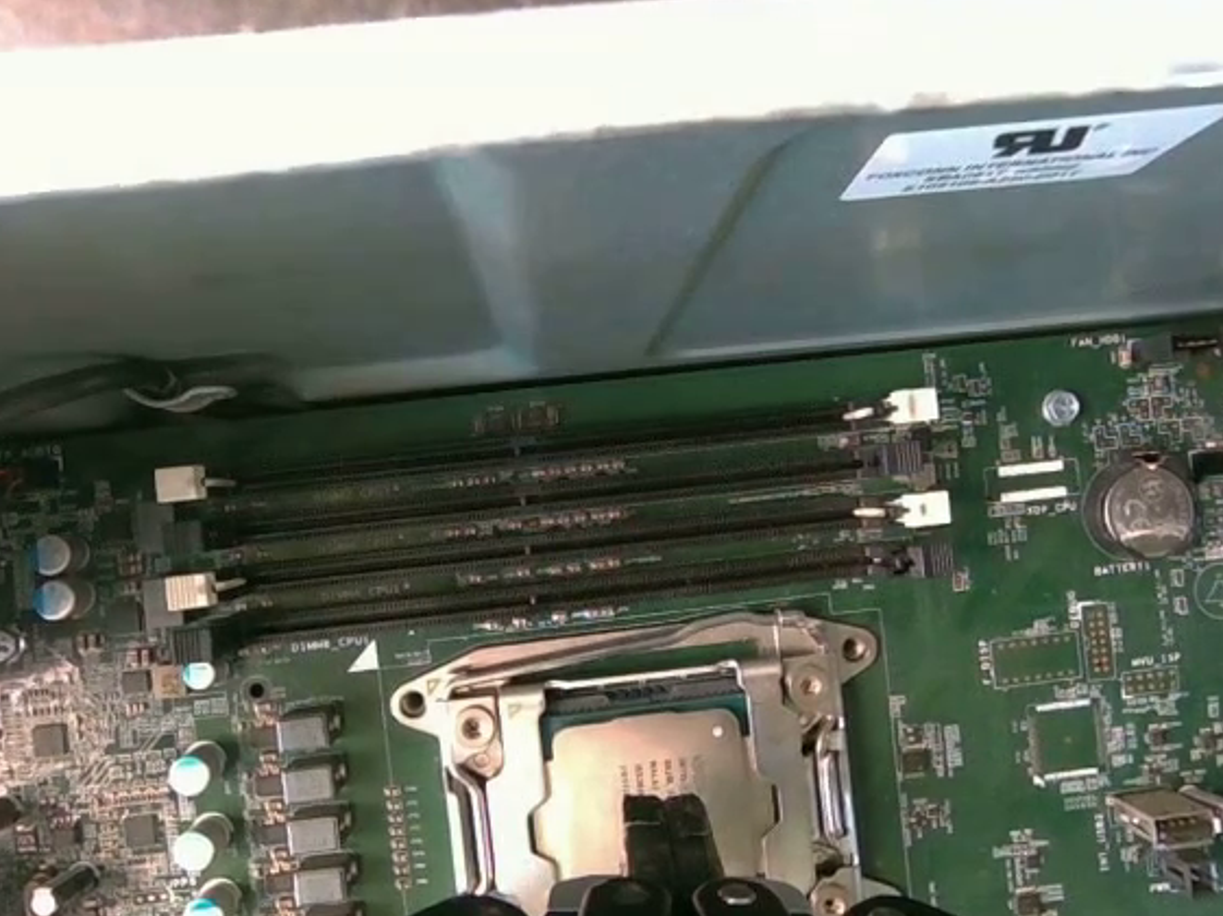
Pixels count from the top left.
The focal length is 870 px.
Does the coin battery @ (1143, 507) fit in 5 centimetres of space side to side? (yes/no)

Yes.

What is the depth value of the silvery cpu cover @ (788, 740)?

18.0 centimetres.

